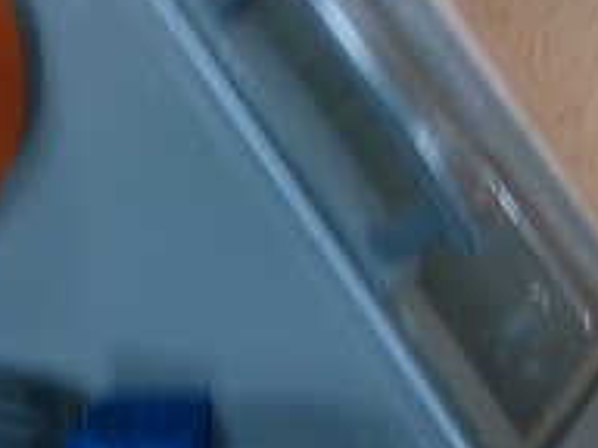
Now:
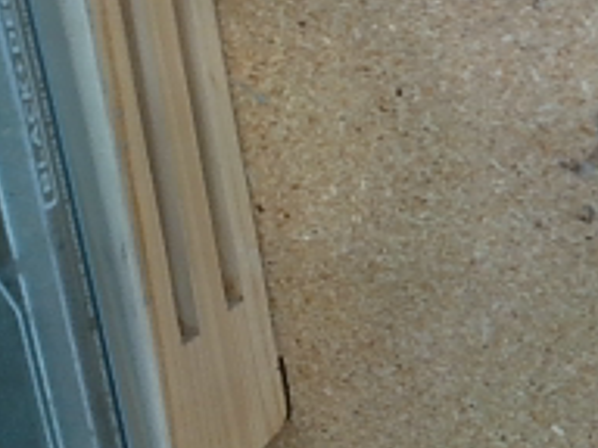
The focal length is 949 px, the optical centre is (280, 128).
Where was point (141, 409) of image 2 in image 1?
[568, 197]
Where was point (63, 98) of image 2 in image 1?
[474, 65]
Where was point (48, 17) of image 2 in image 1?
[453, 32]
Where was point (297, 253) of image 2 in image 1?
[592, 133]
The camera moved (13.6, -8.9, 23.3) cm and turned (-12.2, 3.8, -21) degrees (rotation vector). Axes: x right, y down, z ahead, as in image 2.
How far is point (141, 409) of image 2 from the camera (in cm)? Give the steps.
In image 1: (568, 197)
Lens distortion: small
Corrected for the turn = (568, 197) rotated by (12.2, -3.8, 21) degrees = (494, 85)
Shift in x = 494 - 141 = 353 px
Pixels from centre = 494 - 280 = 214 px
Depth = (focal length * move right - pixels from centre * move ahead) / shift = (949 * 13.6 - 214 * 23.3) / 353 = (12906.4 - 4986.2) / 353 = 7920.2 / 353 = 22.4 cm
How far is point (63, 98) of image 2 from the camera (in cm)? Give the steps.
In image 1: (474, 65)
Lens distortion: small
Corrected for the turn = (474, 65) rotated by (12.2, -3.8, 21) degrees = (462, -72)
Shift in x = 462 - 63 = 399 px
Pixels from centre = 462 - 280 = 182 px
Depth = (focal length * move right - pixels from centre * move ahead) / shift = (949 * 13.6 - 182 * 23.3) / 399 = (12906.4 - 4240.6) / 399 = 8665.8 / 399 = 21.7 cm
